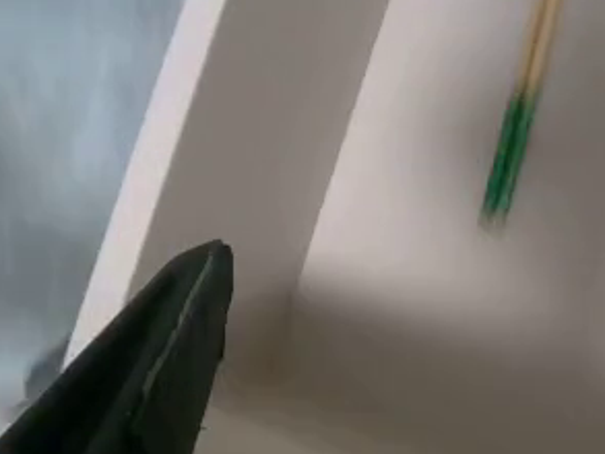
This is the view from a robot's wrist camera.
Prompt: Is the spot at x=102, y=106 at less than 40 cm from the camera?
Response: No.

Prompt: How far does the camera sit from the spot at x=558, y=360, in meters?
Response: Approximately 0.354 m.

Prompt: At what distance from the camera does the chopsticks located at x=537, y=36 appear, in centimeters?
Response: Approximately 38.3 cm.

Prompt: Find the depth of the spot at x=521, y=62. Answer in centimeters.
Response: Approximately 38.5 cm.

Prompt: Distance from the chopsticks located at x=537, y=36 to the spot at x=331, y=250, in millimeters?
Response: Approximately 176 mm.

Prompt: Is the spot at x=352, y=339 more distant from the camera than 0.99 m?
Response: No.

